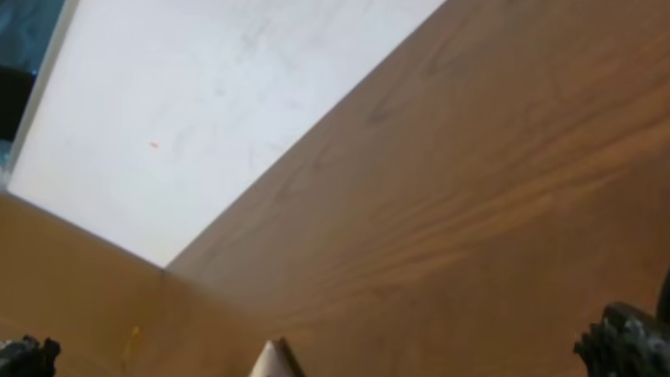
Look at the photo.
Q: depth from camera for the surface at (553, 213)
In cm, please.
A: 30.7 cm
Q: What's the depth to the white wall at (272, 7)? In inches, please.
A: 26.0 in
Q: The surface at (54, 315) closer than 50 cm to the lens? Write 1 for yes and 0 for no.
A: 0
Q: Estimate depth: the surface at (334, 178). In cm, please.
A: 59.6 cm
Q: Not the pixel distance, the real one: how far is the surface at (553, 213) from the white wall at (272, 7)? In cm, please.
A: 46.9 cm
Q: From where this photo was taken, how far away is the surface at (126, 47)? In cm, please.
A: 74.1 cm
